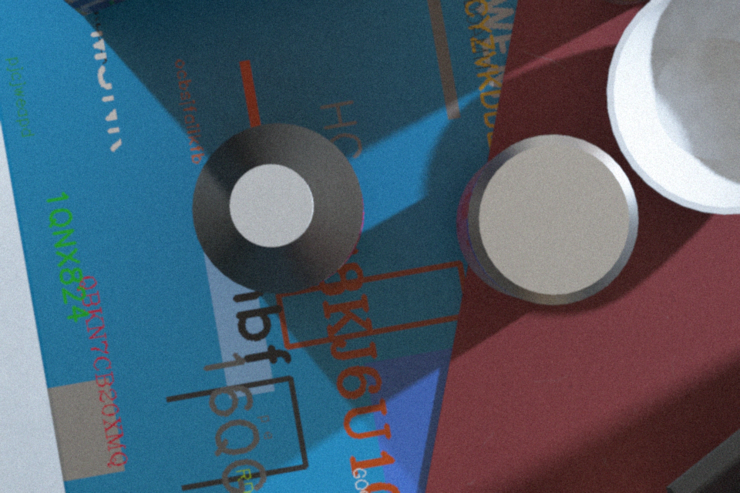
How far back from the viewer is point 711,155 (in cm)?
93.9

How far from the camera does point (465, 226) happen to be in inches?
33.59

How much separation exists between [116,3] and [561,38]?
0.649ft

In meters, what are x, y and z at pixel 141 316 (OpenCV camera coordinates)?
(-0.101, 0.031, 0.945)

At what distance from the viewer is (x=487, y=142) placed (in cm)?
94.6

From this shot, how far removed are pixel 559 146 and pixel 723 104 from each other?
14.6 cm

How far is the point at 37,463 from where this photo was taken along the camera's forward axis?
69.09 inches

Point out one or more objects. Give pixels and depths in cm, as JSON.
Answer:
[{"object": "can", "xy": [548, 220], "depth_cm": 82.1}]

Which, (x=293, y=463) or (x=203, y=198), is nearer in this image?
(x=203, y=198)

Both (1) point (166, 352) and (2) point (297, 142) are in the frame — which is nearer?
(2) point (297, 142)

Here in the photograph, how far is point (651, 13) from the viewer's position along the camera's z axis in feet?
2.996

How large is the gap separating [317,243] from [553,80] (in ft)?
0.616

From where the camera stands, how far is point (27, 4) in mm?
946

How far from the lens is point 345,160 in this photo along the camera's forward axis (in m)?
0.822

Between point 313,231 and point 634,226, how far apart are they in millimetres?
127

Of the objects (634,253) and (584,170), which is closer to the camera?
(584,170)

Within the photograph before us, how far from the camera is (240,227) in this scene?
771 mm

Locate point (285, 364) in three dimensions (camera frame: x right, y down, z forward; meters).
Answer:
(-0.037, 0.053, 0.945)
